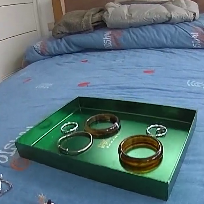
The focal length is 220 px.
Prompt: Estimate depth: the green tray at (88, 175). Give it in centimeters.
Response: 31.1

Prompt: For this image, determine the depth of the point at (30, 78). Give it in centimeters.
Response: 101.4

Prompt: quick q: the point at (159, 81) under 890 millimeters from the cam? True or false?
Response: True.

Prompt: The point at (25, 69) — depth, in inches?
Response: 51.4

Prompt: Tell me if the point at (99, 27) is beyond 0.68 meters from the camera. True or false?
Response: True.

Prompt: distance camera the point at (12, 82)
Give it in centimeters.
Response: 105.1

